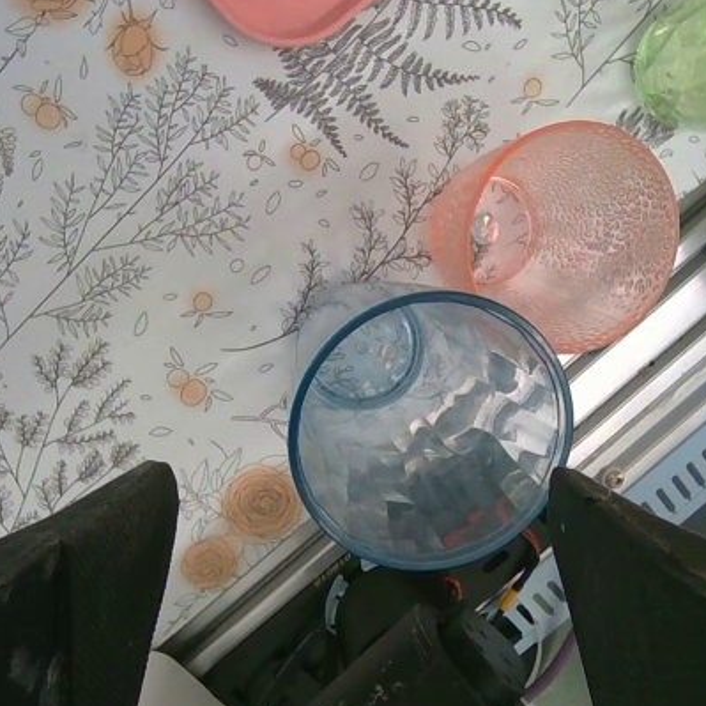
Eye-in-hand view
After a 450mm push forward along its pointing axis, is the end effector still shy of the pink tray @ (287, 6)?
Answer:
no
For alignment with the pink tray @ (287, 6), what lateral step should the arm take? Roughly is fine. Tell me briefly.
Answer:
32mm to the left or so.
